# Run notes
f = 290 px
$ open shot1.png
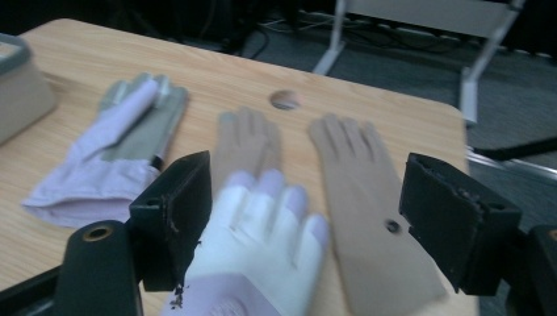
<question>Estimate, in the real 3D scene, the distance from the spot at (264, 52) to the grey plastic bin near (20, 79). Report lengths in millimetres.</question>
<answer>1467mm</answer>
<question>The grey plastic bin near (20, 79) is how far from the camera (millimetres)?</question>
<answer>348mm</answer>
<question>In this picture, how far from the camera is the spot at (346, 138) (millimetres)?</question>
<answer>352mm</answer>
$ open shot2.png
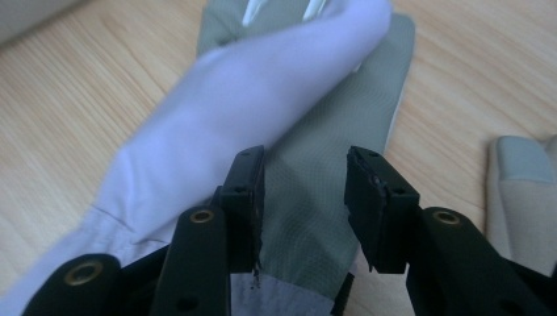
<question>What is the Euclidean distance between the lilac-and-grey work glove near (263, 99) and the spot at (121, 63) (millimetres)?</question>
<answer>113mm</answer>
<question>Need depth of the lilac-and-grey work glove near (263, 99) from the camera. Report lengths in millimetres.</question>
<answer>89mm</answer>
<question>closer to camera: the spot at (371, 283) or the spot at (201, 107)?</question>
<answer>the spot at (201, 107)</answer>
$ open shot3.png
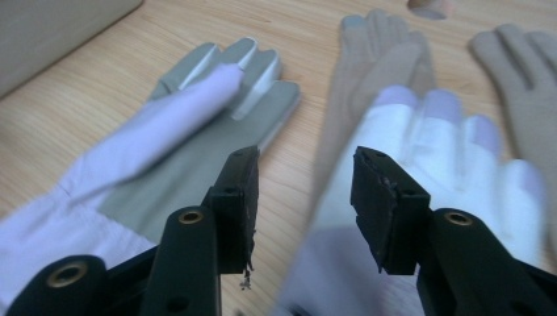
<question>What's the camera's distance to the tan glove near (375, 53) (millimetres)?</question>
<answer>250mm</answer>
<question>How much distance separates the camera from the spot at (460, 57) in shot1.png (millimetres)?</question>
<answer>1753mm</answer>
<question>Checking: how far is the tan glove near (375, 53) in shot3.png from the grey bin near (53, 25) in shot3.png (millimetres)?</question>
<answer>305mm</answer>
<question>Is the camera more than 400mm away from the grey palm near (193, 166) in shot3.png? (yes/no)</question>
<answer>no</answer>
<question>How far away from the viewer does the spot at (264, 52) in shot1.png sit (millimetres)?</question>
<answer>1695mm</answer>
